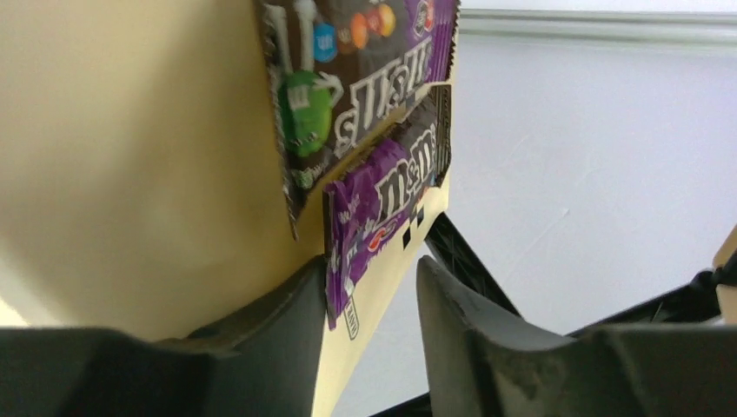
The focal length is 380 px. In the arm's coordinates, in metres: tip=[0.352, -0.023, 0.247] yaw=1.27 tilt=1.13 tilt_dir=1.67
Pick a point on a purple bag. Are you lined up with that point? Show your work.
Purple bag: at (382, 200)
Where the gripper would land if it went straight down: (360, 255)
Error right in the picture ≈ 0.011 m
Error up in the picture ≈ 0.020 m
Picture right, in the arm's axes = (cos(yaw), sin(yaw)) = (cos(1.27), sin(1.27)) = (0.296, 0.955)
Picture up, in the arm's axes = (-sin(yaw), cos(yaw)) = (-0.955, 0.296)
Move = error right × picture right + error up × picture up = 0.011 × (0.296, 0.955) + 0.020 × (-0.955, 0.296) = (-0.016, 0.016) m
Goal = tip + move = (0.352, -0.023) + (-0.016, 0.016) = (0.336, -0.007) m
Distance to move = √((-0.016)² + 0.016²) = 0.023 m
Lined up (within 0.02 m)? 0.023 ≥ 0.02, so no
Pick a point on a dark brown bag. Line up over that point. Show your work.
Dark brown bag: at (348, 87)
Where the gripper would land if it went straight down: (360, 255)
Error right in the picture ≈ -0.011 m
Error up in the picture ≈ 0.068 m
Picture right, in the arm's axes = (cos(yaw), sin(yaw)) = (cos(1.27), sin(1.27)) = (0.296, 0.955)
Picture up, in the arm's axes = (-sin(yaw), cos(yaw)) = (-0.955, 0.296)
Move = error right × picture right + error up × picture up = -0.011 × (0.296, 0.955) + 0.068 × (-0.955, 0.296) = (-0.068, 0.010) m
Goal = tip + move = (0.352, -0.023) + (-0.068, 0.010) = (0.284, -0.013) m
Distance to move = √((-0.068)² + 0.010²) = 0.069 m
Lined up before the move (within 0.02 m)? 0.069 ≥ 0.02, so no
